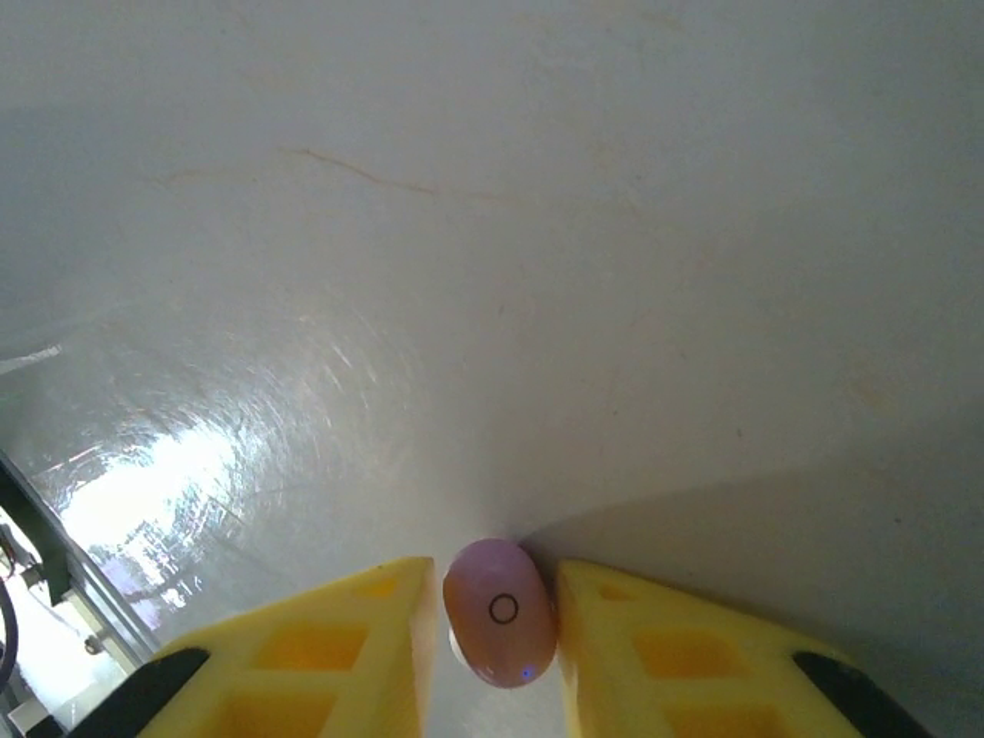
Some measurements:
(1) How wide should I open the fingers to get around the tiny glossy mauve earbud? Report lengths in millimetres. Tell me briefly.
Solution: 15 millimeters, roughly.
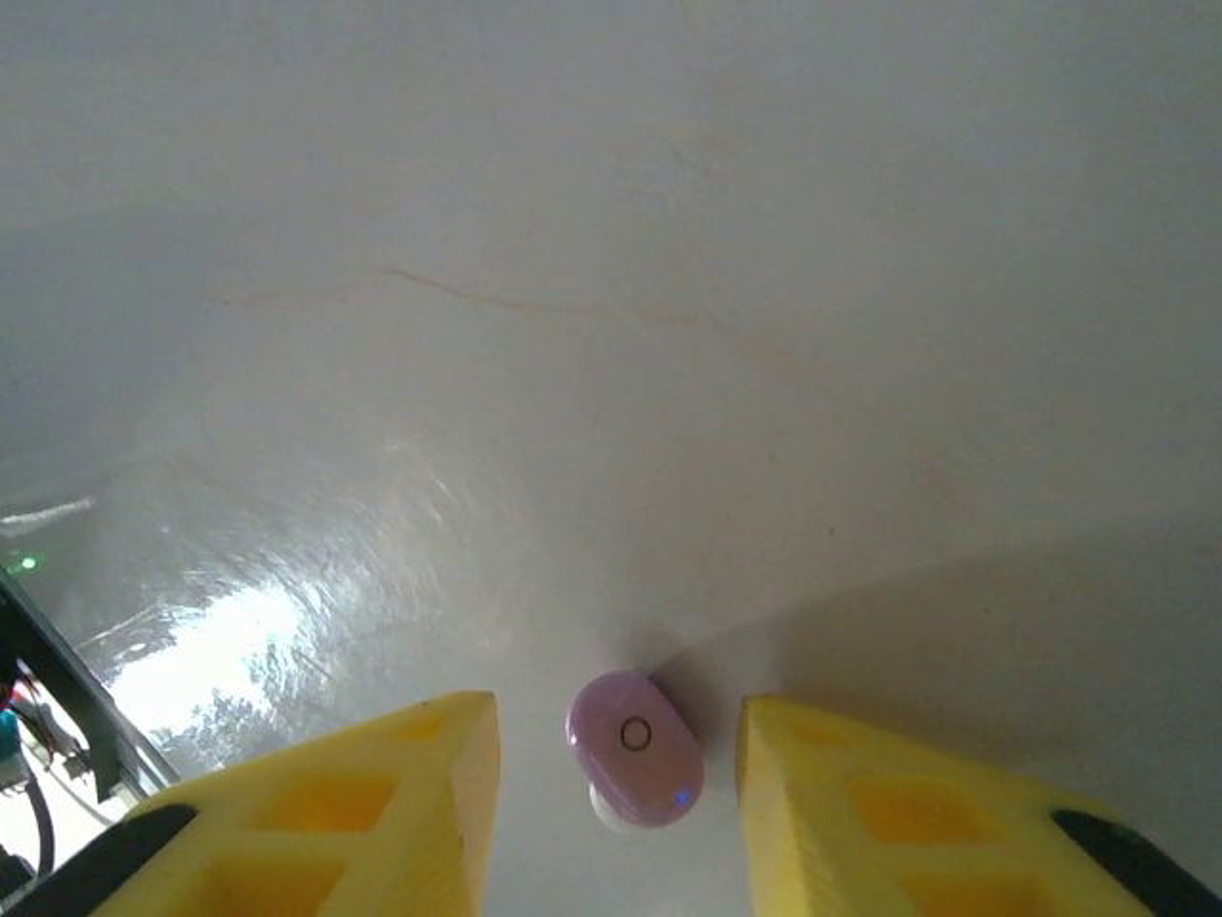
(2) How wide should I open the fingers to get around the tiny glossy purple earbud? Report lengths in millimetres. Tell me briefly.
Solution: 14 millimeters, roughly.
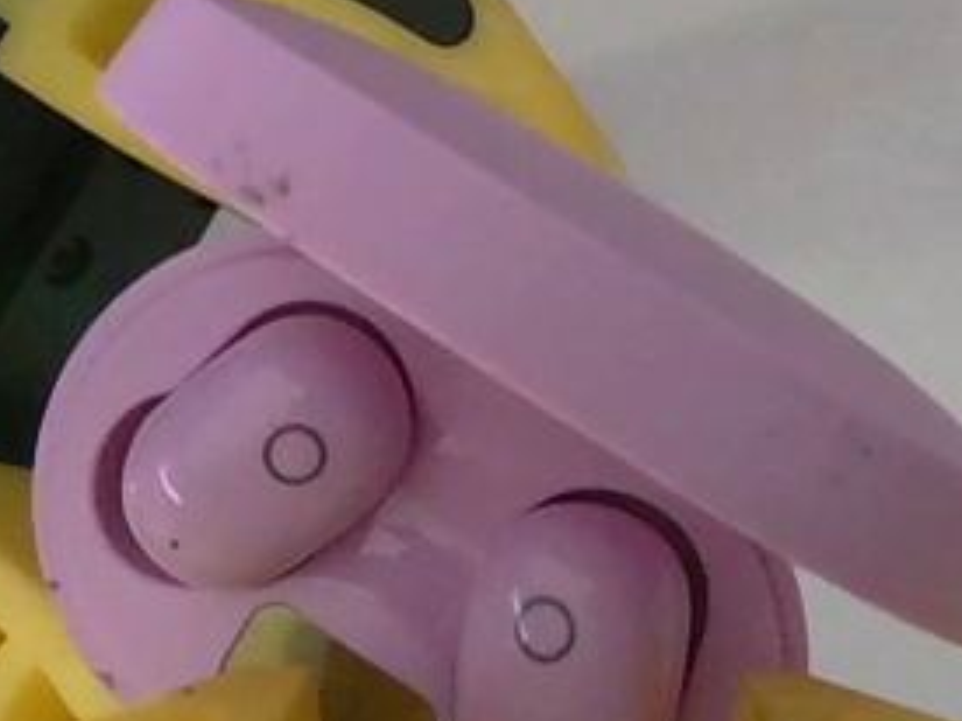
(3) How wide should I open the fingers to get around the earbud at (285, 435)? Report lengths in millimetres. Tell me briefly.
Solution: 14 millimeters, roughly.
